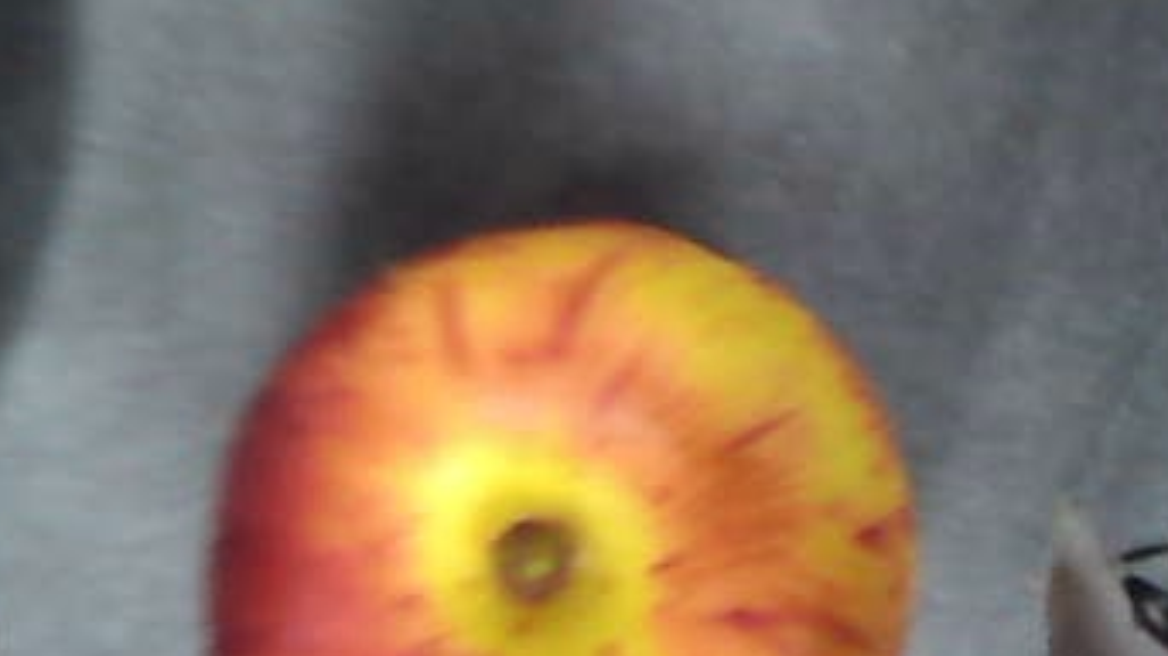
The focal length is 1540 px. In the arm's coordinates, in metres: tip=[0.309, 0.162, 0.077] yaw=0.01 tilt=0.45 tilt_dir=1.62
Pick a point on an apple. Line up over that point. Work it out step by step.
Apple: pixel (561, 575)
Going straight down, the gripper lands at: (531, 580)
Error right in the picture ≈ 0.002 m
Error up in the picture ≈ 0.001 m
Picture right, in the arm's axes = (cos(yaw), sin(yaw)) = (cos(0.01), sin(0.01)) = (1.000, 0.010)
Picture up, in the arm's axes = (-sin(yaw), cos(yaw)) = (-0.010, 1.000)
Move = error right × picture right + error up × picture up = 0.002 × (1.000, 0.010) + 0.001 × (-0.010, 1.000) = (0.002, 0.001) m
Goal = tip + move = (0.309, 0.162) + (0.002, 0.001) = (0.311, 0.163) m
Distance to move = √(0.002² + 0.001²) = 0.002 m
Lined up to begin with (within 0.02 m)? 0.002 < 0.02, so yes
